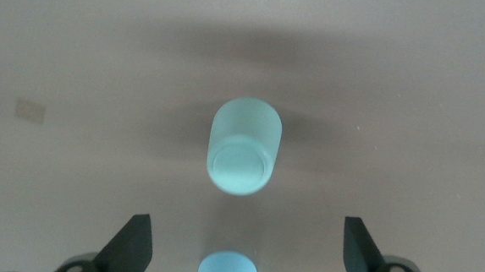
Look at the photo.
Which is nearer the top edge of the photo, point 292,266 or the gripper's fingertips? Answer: The gripper's fingertips.
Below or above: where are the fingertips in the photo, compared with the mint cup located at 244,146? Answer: Below.
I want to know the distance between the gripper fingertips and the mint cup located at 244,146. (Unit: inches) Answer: 4.2 in.
